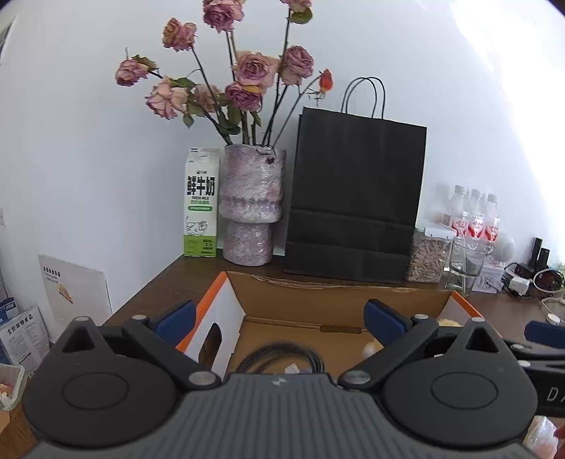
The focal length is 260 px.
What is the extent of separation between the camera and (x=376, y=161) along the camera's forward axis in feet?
1.550

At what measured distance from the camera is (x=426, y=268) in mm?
514

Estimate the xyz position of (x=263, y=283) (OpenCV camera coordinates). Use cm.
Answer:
(-2.2, 6.1, 33.5)

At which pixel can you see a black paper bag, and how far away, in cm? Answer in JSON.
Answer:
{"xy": [356, 198], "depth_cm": 49.2}

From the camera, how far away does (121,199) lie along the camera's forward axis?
0.651m

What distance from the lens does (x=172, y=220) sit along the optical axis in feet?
2.140

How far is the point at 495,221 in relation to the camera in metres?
0.532

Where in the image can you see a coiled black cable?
(283, 355)

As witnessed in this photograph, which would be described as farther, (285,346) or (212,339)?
(285,346)

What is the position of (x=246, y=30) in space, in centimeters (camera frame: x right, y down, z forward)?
(-8.4, -51.1, 50.7)

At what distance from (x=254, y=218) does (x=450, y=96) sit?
585 millimetres

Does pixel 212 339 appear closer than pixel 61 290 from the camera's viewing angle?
Yes

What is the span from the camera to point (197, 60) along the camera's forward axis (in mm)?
521

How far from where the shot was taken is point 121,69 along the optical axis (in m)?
0.357

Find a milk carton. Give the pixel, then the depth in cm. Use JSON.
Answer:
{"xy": [201, 203], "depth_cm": 53.4}

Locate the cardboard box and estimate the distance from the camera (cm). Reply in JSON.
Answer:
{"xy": [338, 303], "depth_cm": 33.6}

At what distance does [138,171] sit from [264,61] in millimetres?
463

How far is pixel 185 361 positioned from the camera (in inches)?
2.60

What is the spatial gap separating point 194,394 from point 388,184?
0.501m

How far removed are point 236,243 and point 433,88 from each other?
61.2 cm

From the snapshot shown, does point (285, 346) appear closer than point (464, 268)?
Yes
